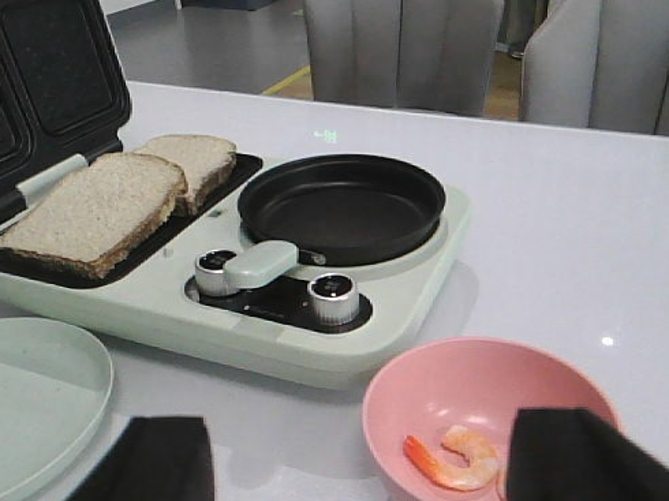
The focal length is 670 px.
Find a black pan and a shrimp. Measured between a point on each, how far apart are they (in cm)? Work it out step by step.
Black pan: pixel (352, 210), depth ≈ 56.1 cm
Shrimp: pixel (462, 440), depth ≈ 39.4 cm
Difference across the image ≈ 16.3 cm
Depth difference = 56.1 − 39.4 = 16.7 cm
Total distance = √(difference across the image² + depth difference²) = √(16.3² + 16.7²) = 23.3 cm
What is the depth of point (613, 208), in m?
0.67
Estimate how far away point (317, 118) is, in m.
0.92
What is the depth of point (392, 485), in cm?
32.6
